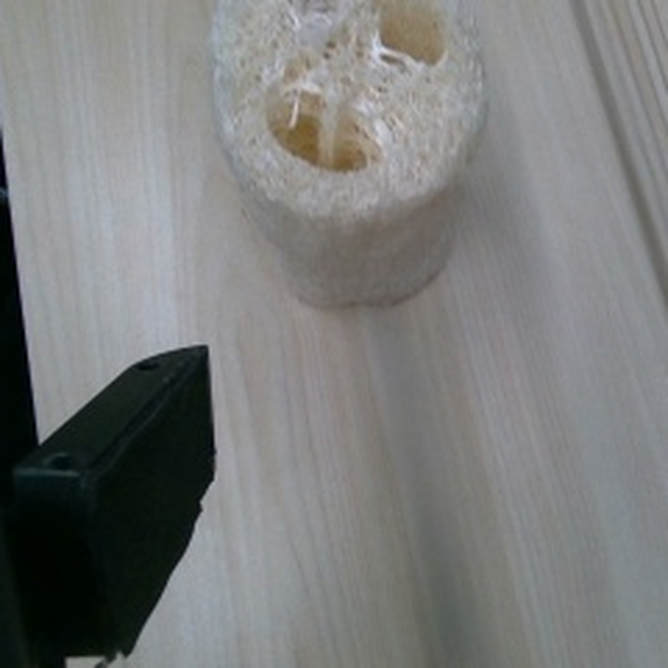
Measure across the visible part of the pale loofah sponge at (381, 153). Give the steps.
True size: about 5.0 cm
Opposite edges: (226, 153), (471, 153)
Size in the image = 471 - 226 = 245 px
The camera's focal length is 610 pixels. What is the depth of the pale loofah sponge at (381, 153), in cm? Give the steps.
Depth = focal length * true size / size in the image = 610 * 5.0 / 245 = 12.4 cm
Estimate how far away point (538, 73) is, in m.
0.212
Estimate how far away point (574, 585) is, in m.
0.182
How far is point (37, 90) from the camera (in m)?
0.211
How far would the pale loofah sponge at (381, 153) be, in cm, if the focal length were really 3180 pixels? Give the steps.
Depth = focal length * true size / size in the image = 3180 * 5.0 / 245 = 64.9 cm
